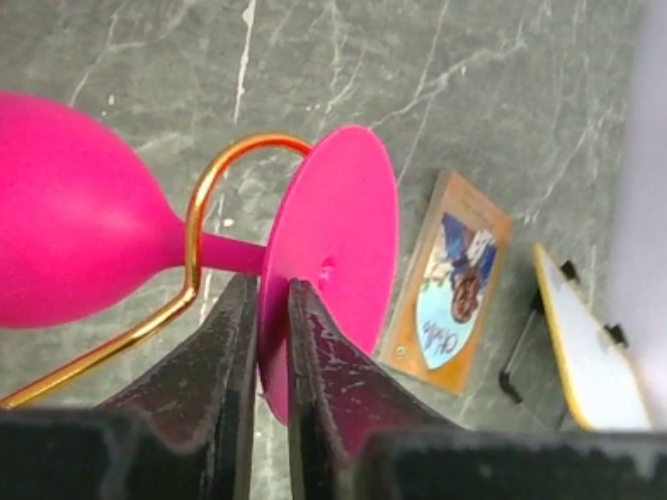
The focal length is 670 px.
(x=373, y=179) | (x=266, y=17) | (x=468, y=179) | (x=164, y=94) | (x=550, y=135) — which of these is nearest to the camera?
(x=373, y=179)

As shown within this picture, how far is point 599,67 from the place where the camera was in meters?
0.853

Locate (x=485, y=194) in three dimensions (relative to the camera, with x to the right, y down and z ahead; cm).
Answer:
(16.0, -5.9, 71.8)

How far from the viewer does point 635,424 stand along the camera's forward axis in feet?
2.583

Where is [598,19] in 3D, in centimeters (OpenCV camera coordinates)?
(33.2, -29.0, 84.2)

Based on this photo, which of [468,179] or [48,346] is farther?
[468,179]

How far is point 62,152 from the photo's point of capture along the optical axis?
0.618ft

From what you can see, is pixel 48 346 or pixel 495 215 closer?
pixel 48 346

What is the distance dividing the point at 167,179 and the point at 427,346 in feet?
1.037

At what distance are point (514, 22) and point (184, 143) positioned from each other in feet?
1.414

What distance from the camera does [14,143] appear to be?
18.4 cm

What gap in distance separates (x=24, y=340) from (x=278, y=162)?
234mm

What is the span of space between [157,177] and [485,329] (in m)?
0.416

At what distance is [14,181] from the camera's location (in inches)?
7.05

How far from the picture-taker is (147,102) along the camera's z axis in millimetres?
457

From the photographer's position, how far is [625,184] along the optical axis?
94.0 centimetres

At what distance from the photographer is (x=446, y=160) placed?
67.2 cm

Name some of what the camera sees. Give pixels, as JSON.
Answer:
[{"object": "pink wine glass", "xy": [9, 216]}]
